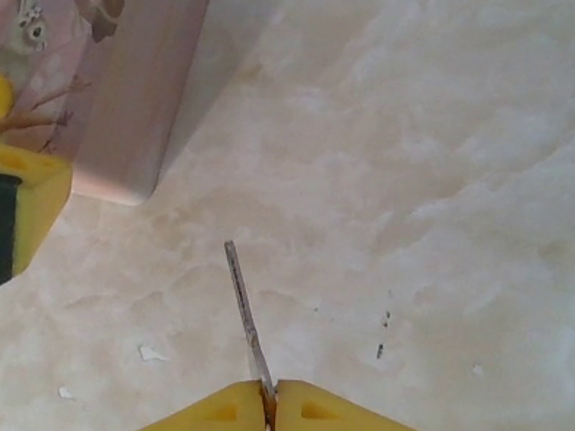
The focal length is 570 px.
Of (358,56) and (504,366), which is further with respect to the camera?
(358,56)

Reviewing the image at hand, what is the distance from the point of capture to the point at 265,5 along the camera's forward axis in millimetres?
307

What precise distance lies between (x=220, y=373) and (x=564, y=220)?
167mm

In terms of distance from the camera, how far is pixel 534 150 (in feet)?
0.831

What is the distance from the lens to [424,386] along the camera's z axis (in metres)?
0.246

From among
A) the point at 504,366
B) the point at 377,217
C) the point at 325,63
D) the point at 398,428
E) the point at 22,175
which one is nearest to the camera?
the point at 398,428

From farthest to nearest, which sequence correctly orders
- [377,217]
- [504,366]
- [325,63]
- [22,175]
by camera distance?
[325,63] > [377,217] > [504,366] > [22,175]

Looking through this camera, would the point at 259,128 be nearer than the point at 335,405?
No

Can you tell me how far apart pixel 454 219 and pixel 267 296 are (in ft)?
0.305

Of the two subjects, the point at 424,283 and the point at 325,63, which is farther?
the point at 325,63

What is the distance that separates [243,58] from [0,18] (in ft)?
0.392

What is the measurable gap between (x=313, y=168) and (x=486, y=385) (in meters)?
0.122

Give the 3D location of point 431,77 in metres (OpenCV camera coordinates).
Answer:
(0.068, -0.065, 0.273)

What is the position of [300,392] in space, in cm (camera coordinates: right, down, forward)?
(0.2, 2.6, 8.7)

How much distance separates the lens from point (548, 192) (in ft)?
0.815

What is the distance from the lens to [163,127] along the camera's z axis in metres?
0.295

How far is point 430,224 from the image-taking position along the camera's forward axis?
0.259 m

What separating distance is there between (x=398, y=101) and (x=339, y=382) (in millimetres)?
133

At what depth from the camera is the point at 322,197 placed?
0.905 feet

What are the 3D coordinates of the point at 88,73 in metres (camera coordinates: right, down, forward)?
(-0.082, -0.058, 0.230)

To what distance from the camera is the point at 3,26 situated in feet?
0.793

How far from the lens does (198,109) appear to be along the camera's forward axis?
0.305m

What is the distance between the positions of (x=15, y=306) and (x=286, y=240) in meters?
0.160
